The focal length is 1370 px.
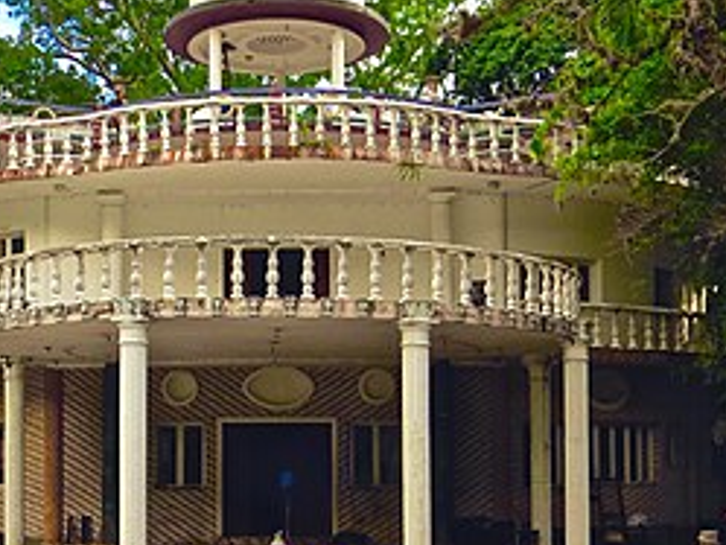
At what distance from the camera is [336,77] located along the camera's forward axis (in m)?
26.3

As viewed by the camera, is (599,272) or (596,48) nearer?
(596,48)

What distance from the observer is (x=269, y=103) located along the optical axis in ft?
74.6

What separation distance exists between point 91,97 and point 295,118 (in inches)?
729

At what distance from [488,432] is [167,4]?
60.1 ft

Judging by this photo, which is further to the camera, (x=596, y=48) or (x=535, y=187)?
(x=535, y=187)

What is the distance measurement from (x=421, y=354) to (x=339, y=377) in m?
5.99

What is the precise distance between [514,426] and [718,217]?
569 centimetres

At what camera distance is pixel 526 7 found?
25749mm

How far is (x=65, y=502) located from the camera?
24.8m

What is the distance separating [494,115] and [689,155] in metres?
3.53

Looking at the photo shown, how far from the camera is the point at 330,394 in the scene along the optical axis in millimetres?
24977

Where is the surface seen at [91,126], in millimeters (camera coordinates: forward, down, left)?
(23381, -2480, 4627)

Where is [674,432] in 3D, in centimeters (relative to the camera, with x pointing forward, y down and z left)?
(2729, 317, -610)

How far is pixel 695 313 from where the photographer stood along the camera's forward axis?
85.4 feet

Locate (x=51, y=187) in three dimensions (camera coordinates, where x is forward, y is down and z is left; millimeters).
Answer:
(23887, -1483, 5466)

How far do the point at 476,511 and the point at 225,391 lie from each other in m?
5.18

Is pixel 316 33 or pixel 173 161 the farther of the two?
pixel 316 33

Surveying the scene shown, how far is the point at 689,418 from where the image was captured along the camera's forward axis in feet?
90.3

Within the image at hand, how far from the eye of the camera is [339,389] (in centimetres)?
2505

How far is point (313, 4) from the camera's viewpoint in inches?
1009
